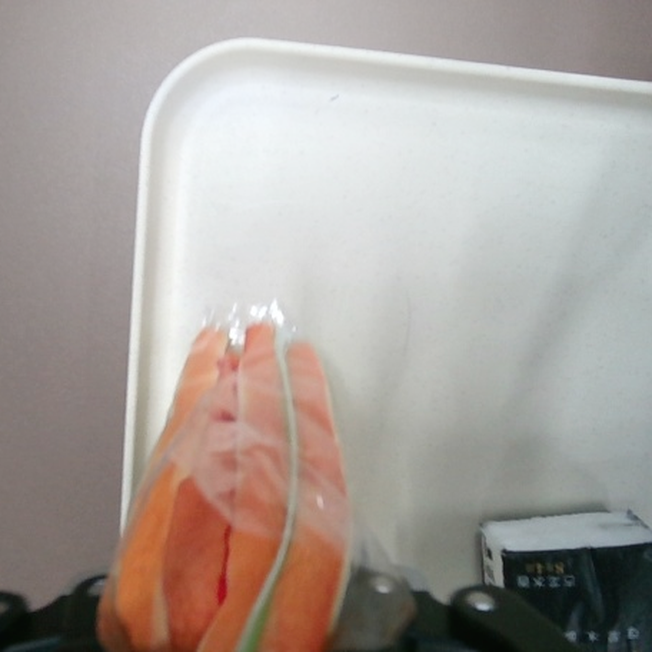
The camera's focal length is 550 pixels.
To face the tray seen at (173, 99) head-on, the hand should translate 2.9 centimeters left and 12.8 centimeters up.
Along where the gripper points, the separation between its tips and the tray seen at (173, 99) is 3.8 centimeters.
